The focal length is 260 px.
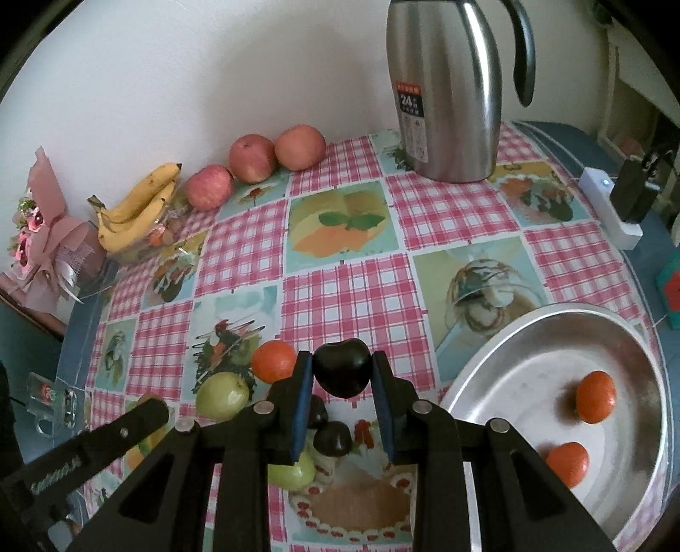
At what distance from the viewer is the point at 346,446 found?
0.153 m

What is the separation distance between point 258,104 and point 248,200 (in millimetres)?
156

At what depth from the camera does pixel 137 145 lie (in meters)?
0.306

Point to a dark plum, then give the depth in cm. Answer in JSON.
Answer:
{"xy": [341, 367], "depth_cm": 11.0}

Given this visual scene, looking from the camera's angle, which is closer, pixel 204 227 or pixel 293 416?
pixel 293 416

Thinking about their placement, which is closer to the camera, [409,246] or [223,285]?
[409,246]

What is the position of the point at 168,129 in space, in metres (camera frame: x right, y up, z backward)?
(-0.285, 0.273, -0.303)

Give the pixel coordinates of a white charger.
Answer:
(610, 208)

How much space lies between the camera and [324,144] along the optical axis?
0.331 metres

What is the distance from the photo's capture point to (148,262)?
360mm

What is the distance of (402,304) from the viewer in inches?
8.23

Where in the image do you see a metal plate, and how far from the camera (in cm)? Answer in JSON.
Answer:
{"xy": [531, 361], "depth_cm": 15.2}

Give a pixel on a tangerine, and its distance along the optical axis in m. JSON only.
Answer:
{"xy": [273, 361], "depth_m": 0.184}

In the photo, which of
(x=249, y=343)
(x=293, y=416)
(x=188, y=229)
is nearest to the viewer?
(x=293, y=416)

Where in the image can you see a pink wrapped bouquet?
(46, 224)

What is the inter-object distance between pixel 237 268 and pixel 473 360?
0.250 metres

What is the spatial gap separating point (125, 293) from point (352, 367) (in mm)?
440

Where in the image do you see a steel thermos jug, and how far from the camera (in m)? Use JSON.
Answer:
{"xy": [446, 88], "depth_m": 0.174}

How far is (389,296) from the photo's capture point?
0.709ft

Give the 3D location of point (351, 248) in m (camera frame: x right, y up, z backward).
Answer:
(0.012, 0.042, -0.250)

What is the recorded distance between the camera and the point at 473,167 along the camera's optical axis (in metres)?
0.241

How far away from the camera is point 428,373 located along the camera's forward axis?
0.177 meters

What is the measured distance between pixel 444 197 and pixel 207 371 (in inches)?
12.06
